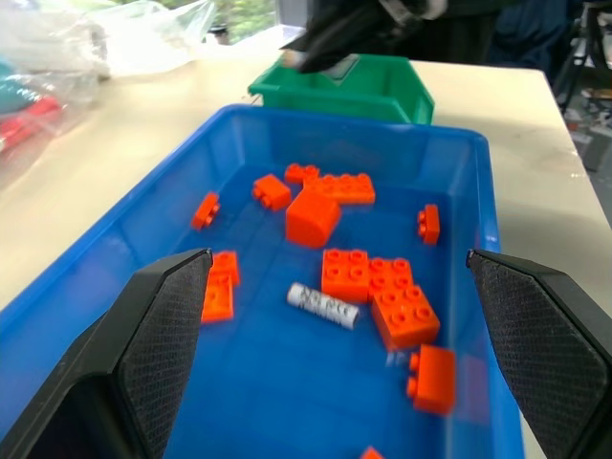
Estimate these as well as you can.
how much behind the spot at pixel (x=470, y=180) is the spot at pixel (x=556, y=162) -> 4.6 inches
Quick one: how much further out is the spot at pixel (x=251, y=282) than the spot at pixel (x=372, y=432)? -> 2.9 inches
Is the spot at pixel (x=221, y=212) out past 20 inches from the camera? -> no
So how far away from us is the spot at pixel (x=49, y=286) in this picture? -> 7.4 inches
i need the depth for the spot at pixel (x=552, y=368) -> 2.6 inches
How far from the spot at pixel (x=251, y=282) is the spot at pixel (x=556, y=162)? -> 13.7 inches
